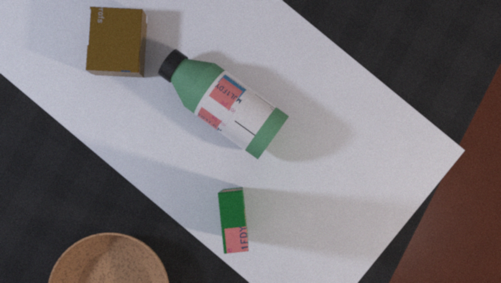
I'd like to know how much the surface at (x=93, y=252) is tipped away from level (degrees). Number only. 31
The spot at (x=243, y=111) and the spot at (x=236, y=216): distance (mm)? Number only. 109
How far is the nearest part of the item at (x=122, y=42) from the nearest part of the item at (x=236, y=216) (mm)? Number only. 136
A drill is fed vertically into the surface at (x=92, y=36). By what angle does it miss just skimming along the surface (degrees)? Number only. 90
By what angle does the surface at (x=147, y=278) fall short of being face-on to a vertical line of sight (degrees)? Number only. 1
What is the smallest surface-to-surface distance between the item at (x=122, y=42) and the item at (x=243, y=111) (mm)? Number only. 18
